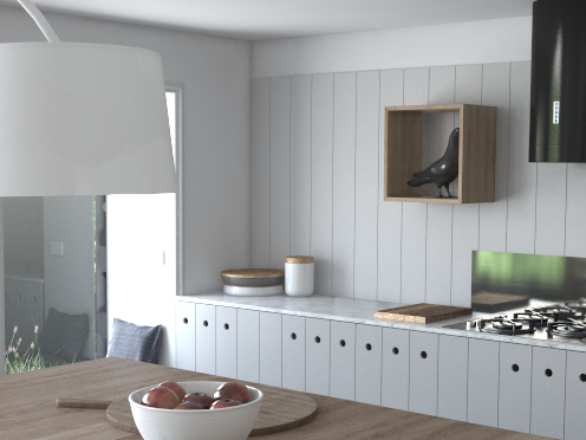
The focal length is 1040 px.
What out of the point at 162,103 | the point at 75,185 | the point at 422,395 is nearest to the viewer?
the point at 75,185

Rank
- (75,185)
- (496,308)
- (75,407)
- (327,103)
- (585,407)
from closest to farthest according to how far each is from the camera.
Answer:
(75,185), (75,407), (585,407), (496,308), (327,103)

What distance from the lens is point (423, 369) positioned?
456cm

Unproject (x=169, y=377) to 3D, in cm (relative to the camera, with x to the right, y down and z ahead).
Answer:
(-41, 52, 348)

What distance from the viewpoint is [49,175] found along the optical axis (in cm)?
199

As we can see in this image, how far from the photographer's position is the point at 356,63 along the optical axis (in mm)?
5488

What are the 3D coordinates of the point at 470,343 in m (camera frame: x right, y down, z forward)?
(0.76, 0.53, 4.40)

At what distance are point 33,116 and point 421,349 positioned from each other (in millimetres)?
2887

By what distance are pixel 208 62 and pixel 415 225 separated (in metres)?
1.47

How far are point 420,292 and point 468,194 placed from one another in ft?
2.31

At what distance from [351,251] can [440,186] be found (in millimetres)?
774

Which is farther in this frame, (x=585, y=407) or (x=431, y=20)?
(x=431, y=20)

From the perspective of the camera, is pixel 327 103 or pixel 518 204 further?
pixel 327 103

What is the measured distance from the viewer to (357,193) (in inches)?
217

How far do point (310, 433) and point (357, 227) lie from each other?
2.82m

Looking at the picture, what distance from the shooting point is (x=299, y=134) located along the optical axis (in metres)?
5.75

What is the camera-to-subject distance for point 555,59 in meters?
4.26

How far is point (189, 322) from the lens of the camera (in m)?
5.56

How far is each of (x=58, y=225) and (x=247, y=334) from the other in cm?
128

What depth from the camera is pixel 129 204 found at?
5.86m

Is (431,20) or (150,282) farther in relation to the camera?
(150,282)

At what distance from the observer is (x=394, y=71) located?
5317 millimetres

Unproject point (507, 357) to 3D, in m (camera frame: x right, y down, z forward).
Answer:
(0.89, 0.57, 4.28)
